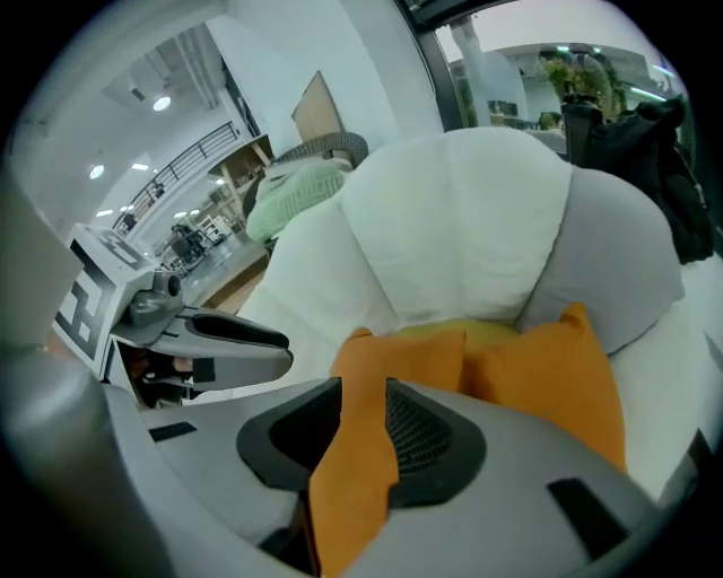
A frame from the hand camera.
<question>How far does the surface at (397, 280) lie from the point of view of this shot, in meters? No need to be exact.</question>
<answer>0.34</answer>
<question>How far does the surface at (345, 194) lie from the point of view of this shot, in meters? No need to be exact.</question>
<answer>0.34</answer>
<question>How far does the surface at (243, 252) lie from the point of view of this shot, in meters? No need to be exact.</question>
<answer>1.37</answer>
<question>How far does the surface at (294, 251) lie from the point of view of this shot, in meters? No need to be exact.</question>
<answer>0.35</answer>
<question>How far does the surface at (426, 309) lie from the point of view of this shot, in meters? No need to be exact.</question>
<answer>0.34</answer>
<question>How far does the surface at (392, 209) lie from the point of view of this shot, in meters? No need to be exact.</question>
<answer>0.30</answer>
